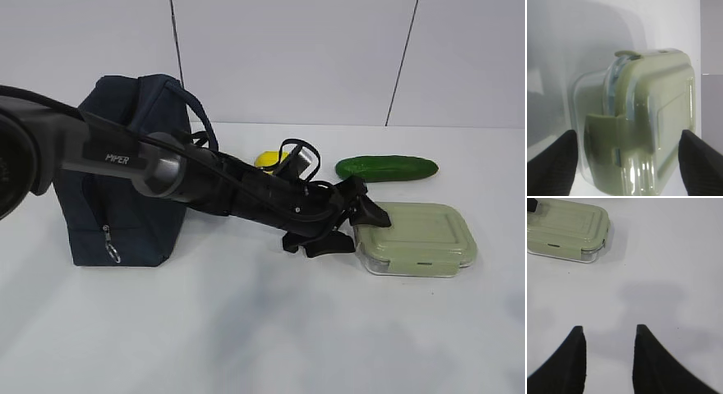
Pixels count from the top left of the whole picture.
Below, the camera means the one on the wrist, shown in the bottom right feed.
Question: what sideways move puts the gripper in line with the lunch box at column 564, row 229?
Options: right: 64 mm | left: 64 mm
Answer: left: 64 mm

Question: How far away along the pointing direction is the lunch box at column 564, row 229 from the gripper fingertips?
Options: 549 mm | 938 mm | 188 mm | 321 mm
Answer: 321 mm

